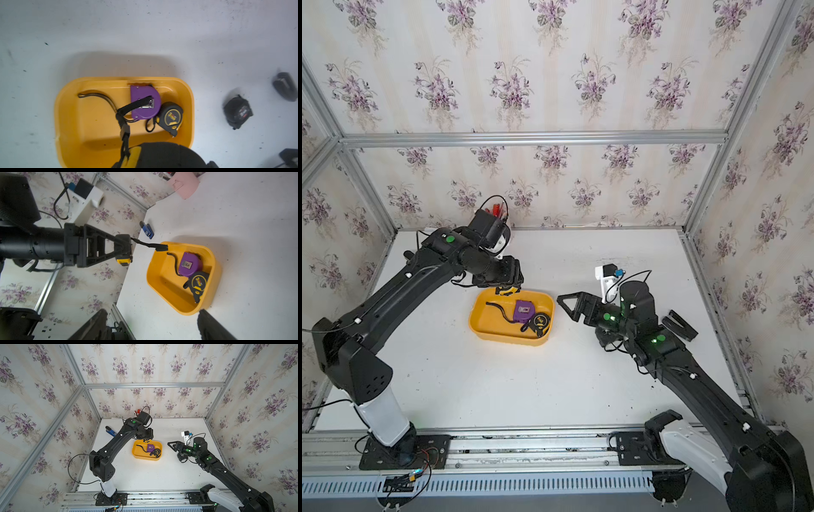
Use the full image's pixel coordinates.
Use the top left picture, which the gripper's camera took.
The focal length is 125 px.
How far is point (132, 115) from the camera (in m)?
0.27
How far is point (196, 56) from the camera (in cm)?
33.3
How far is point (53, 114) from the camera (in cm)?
24.7
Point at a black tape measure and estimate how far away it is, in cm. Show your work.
Location: (238, 112)
Endpoints: (227, 120), (248, 101)
Apparent size = √((248 - 227)² + (120 - 101)²) = 28 px
Actual size ≈ 7.5 cm
Depth = focal length × actual size / apparent size = 125 × 7.5 / 28 = 33.5 cm
